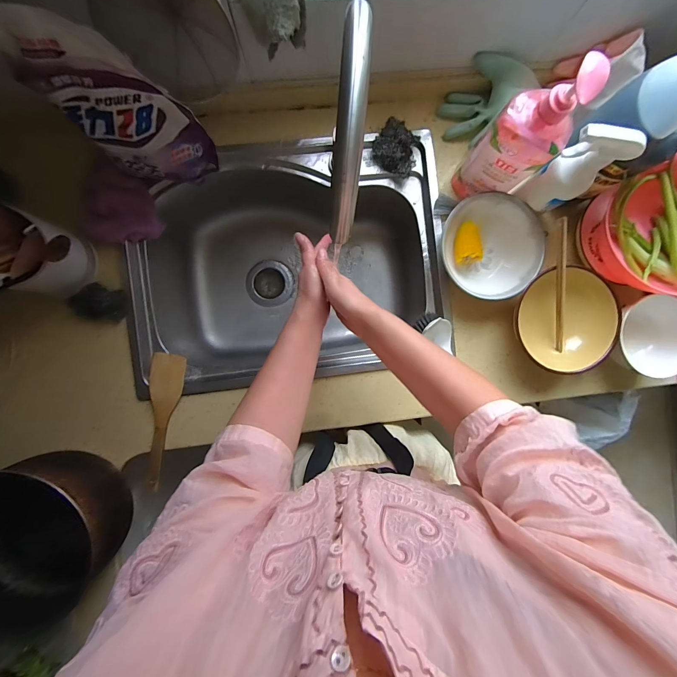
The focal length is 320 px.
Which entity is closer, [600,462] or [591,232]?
[600,462]

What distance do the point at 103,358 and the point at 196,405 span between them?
177 millimetres

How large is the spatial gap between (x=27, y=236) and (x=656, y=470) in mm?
2183

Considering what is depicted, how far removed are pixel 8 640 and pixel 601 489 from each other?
0.731 meters

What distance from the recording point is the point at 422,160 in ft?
1.912

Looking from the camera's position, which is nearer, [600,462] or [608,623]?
[608,623]

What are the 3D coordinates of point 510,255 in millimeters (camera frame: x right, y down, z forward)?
(313, -150, 574)

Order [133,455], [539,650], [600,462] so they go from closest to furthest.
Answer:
[539,650] < [600,462] < [133,455]

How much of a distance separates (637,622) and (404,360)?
0.272 metres

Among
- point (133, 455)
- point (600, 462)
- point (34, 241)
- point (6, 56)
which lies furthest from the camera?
point (133, 455)

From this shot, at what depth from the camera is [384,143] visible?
0.561 metres

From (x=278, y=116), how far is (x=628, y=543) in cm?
73.0

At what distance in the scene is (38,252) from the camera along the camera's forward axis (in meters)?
0.472

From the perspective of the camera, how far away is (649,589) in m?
0.168

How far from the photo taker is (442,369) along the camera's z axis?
1.222ft

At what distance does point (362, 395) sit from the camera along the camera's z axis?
0.598 m

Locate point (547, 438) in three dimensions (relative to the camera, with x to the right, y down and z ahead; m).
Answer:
(0.186, 0.089, 0.281)

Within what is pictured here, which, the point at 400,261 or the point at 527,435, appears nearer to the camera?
the point at 527,435

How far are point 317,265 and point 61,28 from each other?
343mm

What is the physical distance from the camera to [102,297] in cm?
55.3

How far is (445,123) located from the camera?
1.894 ft

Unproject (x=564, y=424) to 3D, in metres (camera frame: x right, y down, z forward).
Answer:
(0.211, 0.079, 0.294)

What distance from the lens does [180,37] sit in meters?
0.428
